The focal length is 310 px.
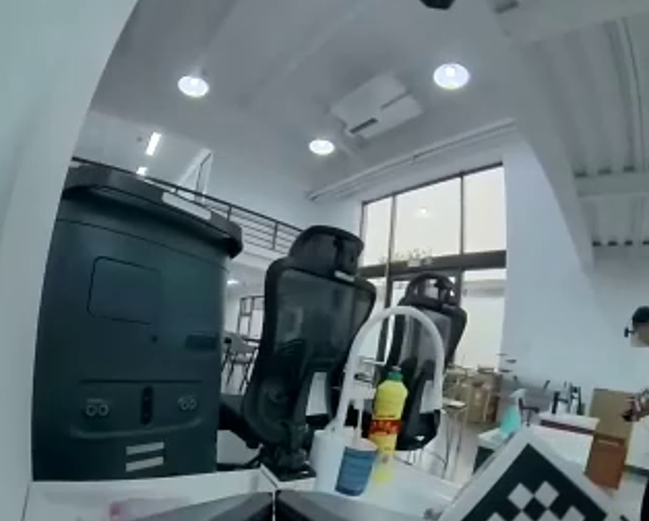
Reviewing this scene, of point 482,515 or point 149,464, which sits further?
point 149,464

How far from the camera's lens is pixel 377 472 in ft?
1.704

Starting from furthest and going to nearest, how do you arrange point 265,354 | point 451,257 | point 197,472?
point 451,257 > point 265,354 > point 197,472

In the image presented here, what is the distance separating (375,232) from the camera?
7.423m

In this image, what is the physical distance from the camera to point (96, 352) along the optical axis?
0.488 meters

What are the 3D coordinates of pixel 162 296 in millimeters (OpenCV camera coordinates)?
(-359, 68, 633)

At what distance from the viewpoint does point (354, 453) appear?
456 mm

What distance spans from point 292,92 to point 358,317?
545.1 centimetres

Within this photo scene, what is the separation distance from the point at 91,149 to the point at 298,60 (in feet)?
12.970

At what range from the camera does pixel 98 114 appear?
190.31 inches

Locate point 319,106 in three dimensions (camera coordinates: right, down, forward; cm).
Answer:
(-4.3, -288.5, 585.1)

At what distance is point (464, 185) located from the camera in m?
5.929

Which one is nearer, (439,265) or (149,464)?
(149,464)

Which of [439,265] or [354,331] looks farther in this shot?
[439,265]

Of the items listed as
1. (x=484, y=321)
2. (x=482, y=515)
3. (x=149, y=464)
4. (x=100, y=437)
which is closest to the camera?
(x=482, y=515)

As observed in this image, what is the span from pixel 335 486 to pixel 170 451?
421 millimetres

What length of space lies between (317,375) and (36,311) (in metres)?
0.893

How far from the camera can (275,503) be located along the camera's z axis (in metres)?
0.080

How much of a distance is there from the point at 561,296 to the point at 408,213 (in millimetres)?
3551

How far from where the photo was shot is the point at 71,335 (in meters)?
0.458

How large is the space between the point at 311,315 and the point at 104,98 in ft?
20.425

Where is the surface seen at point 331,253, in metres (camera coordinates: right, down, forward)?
(0.025, -0.026, 1.104)

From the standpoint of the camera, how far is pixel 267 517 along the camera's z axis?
7.7cm
